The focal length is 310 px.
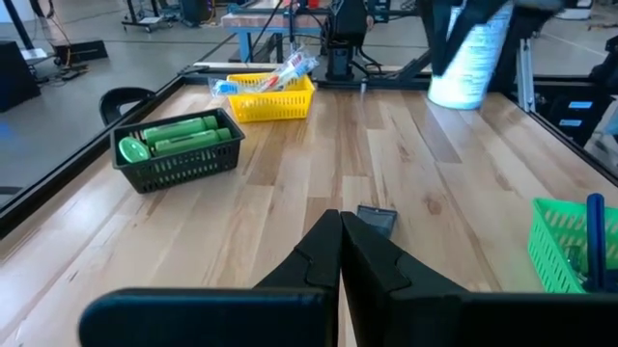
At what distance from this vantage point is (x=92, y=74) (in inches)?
138.46

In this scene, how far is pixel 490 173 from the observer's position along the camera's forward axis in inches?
17.11

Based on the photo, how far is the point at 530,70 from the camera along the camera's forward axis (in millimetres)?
623

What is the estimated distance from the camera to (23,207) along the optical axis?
356 mm

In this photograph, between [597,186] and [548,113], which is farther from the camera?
[548,113]

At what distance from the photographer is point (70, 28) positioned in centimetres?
429.5

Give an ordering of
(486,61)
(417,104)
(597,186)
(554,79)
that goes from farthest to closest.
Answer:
(554,79), (417,104), (486,61), (597,186)

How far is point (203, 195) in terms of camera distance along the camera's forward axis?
1.290ft

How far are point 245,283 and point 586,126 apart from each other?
0.84 meters

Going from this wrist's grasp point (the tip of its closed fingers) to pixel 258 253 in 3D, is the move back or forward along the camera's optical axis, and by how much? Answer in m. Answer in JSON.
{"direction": "forward", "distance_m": 0.207}

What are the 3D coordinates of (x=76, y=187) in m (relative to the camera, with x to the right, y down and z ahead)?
(-0.307, 0.014, 0.406)

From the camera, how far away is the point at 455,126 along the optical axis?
55.3 centimetres

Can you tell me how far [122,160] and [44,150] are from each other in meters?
2.46

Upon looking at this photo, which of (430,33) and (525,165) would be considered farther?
(525,165)

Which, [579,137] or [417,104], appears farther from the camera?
[579,137]

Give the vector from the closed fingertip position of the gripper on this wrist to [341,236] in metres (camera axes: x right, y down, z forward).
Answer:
(-0.002, -0.003, -0.025)

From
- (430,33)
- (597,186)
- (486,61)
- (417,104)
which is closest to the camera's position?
(430,33)

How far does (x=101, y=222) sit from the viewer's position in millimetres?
351

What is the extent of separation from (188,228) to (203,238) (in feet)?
0.08

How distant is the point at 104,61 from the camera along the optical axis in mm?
3957

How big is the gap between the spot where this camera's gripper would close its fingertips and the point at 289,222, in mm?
249

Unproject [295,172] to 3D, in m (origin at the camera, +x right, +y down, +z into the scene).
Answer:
(-0.021, -0.006, 0.435)

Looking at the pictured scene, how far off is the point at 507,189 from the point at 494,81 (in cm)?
39.0

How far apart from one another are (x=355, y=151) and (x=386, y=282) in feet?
1.41

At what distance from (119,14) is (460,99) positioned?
20.978 feet

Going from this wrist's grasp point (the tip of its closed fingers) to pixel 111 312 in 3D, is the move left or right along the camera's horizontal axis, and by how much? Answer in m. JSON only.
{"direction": "left", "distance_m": 0.032}

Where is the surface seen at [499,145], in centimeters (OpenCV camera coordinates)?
(30.4, -5.1, 50.0)
